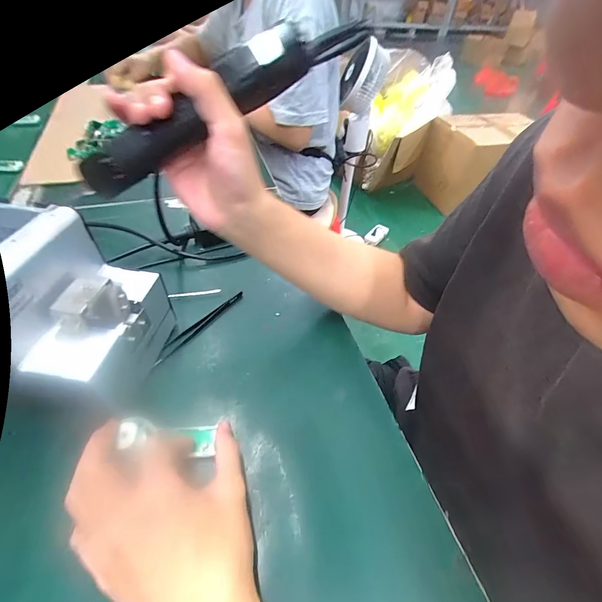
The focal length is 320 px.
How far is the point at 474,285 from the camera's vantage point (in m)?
0.277

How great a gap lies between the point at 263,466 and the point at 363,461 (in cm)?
8.9

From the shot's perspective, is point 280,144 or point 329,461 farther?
point 280,144

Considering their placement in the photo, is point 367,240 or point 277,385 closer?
point 277,385

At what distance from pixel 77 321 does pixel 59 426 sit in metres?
0.098

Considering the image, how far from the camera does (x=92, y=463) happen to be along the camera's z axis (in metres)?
0.225

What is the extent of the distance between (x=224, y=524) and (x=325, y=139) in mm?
864

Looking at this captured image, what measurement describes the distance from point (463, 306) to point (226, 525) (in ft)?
0.840

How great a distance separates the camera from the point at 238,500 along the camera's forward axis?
236 mm

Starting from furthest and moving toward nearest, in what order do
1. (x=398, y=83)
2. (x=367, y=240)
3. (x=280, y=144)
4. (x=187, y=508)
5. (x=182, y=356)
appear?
(x=398, y=83), (x=367, y=240), (x=280, y=144), (x=182, y=356), (x=187, y=508)

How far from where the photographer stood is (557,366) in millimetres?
221

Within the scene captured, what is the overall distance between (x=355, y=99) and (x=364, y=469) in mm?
1203

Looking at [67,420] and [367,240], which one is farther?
[367,240]

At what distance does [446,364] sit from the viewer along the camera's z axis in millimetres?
338

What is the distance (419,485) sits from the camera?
277 mm

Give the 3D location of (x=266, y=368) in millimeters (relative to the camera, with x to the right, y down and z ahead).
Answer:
(-38, 73, 351)

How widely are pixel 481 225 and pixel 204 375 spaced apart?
0.294 m

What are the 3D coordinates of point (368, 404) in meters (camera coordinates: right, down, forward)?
(0.068, 0.104, 0.326)

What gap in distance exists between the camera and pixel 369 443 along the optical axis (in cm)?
30.0

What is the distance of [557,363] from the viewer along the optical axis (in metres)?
0.221

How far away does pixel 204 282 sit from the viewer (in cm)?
42.3

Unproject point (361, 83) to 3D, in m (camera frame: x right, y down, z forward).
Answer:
(0.204, -0.728, 1.088)

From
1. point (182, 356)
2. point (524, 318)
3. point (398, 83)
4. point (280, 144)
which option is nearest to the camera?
point (524, 318)
